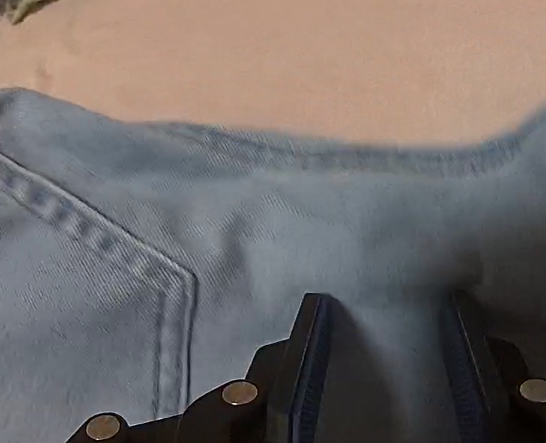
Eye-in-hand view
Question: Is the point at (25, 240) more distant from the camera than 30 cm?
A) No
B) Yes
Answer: A) No

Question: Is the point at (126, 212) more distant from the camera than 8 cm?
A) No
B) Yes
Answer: B) Yes

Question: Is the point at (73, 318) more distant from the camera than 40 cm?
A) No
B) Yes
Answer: A) No

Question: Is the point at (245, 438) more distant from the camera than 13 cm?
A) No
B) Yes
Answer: A) No

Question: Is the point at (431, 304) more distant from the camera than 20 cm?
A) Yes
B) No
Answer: B) No

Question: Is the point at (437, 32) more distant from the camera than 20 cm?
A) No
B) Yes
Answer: A) No

